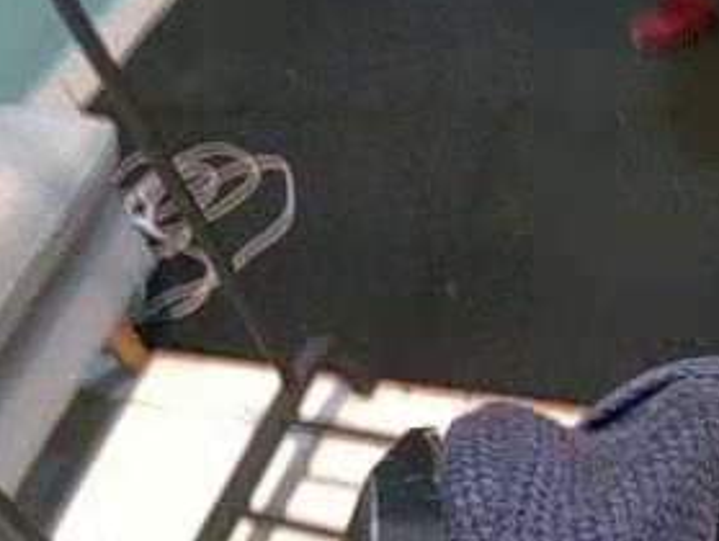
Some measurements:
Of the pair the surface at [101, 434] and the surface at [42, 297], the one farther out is the surface at [101, 434].
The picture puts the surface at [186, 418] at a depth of one hundred sixteen centimetres.
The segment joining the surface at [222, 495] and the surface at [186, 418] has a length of twenty-nine centimetres.
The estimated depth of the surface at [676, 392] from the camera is nine centimetres.
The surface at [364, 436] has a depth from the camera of ninety-nine centimetres.
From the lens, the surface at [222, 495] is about eighty-eight centimetres away.
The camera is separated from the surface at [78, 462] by one hundred sixteen centimetres.
